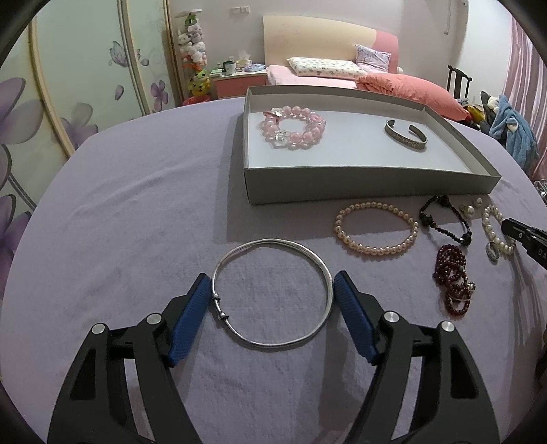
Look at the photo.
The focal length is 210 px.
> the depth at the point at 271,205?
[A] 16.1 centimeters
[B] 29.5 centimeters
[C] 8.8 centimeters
A
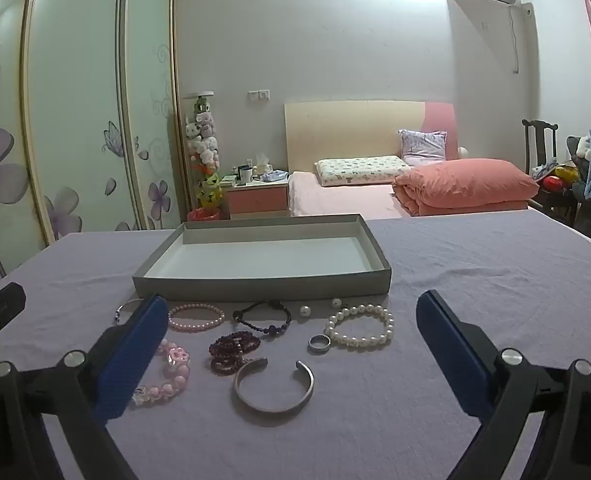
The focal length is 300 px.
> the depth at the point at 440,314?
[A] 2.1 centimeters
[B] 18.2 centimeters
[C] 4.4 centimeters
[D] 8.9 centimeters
D
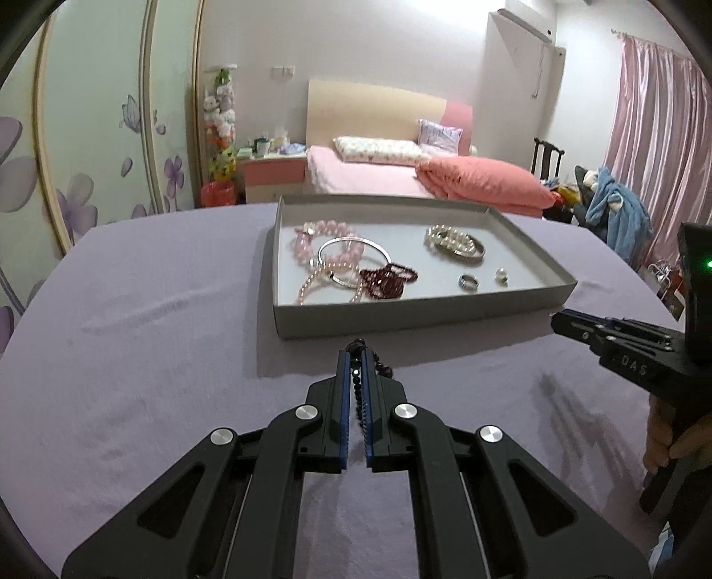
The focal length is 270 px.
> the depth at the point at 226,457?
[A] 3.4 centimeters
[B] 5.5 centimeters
B
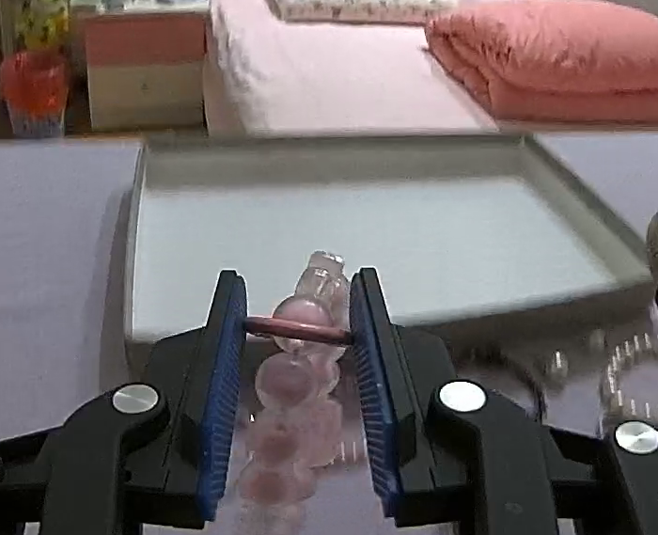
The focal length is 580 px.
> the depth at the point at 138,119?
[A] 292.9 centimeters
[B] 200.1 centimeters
B
